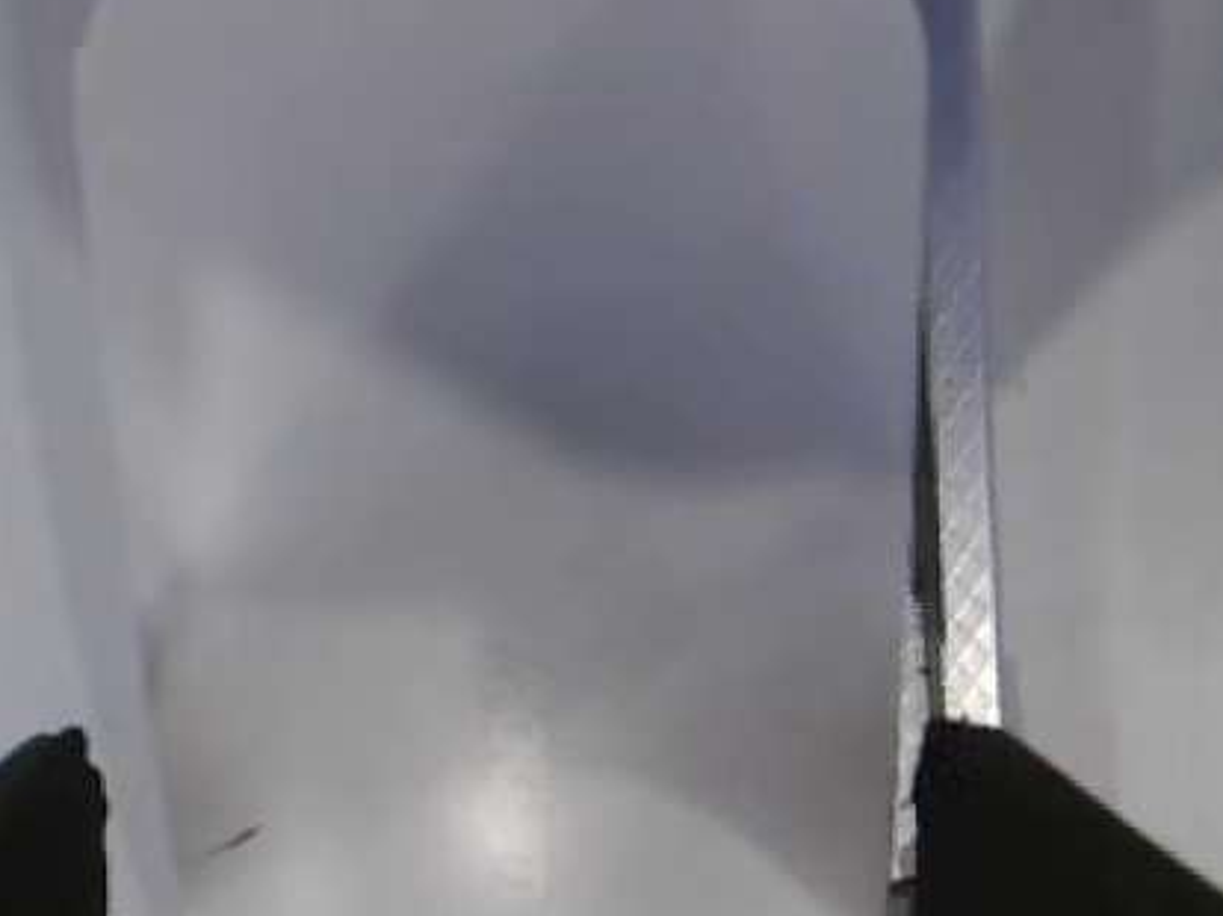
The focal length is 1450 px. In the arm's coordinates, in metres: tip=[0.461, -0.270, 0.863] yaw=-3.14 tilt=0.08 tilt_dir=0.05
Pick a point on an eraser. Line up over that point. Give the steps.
Eraser: at (500, 571)
Where the gripper would land: (501, 817)
Gap right in the image ≈ 0.000 m
Gap up in the image ≈ 0.023 m
Image right, in the arm's axes = (cos(yaw), sin(yaw)) = (cos(-3.14), sin(-3.14)) = (-1.000, -0.002)
Image up, in the arm's axes = (-sin(yaw), cos(yaw)) = (0.002, -1.000)
Move = gap right × image right + gap up × image up = 0.000 × (-1.000, -0.002) + 0.023 × (0.002, -1.000) = (0.000, -0.023) m
New position = tip + move = (0.461, -0.270) + (0.000, -0.023) = (0.461, -0.293) m
Length of the move = √(0.000² + (-0.023)²) = 0.023 m
Lined up to begin with (within 0.02 m)? 0.023 ≥ 0.02, so no
